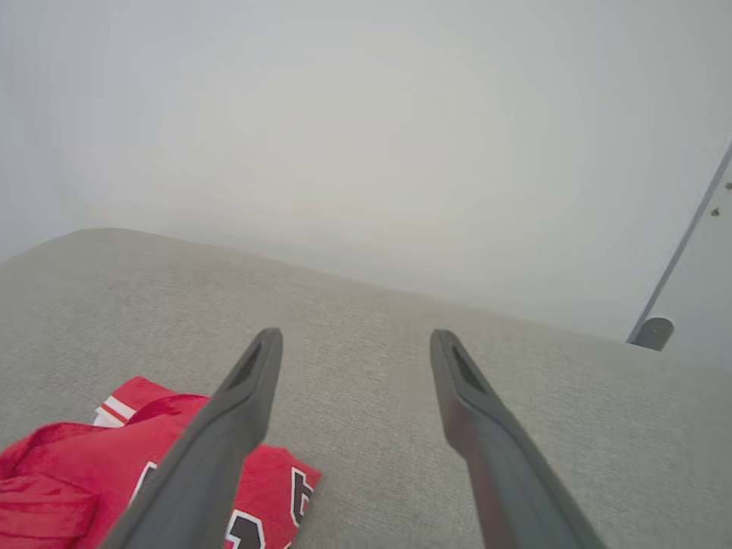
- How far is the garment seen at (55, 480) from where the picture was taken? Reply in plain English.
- The camera is 20.4 centimetres from the garment seen at (55, 480).
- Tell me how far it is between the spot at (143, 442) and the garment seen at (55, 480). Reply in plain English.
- 5.5 centimetres or so.
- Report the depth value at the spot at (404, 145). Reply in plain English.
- It's 56.9 centimetres away.
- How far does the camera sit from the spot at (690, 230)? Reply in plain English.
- Maybe 54.5 centimetres.
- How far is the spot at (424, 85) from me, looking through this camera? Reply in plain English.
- It's about 51.9 centimetres away.
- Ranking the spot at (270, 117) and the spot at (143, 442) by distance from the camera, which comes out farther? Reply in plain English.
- It would be the spot at (270, 117).
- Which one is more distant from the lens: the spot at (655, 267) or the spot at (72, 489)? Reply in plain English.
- The spot at (655, 267), it's more distant.
